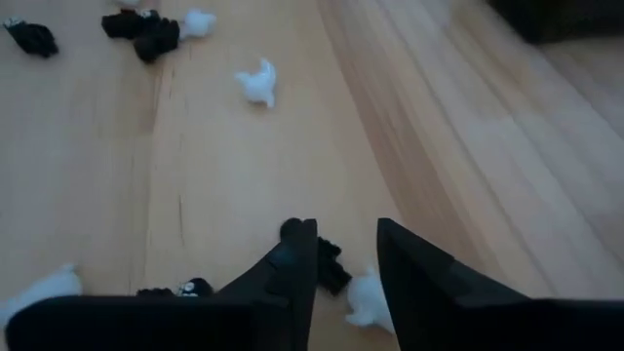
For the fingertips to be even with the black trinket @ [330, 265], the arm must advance 0.9 cm.
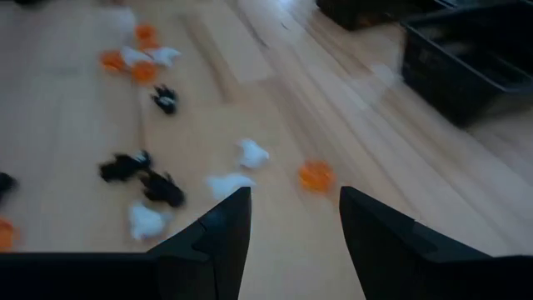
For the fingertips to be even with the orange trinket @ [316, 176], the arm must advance 8.1 cm.
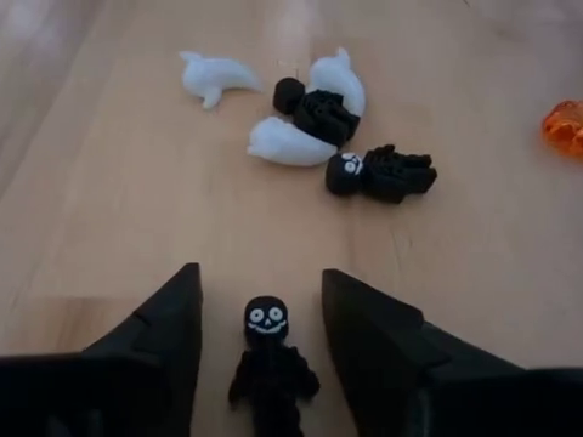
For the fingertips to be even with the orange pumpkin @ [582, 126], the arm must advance 3.4 cm.
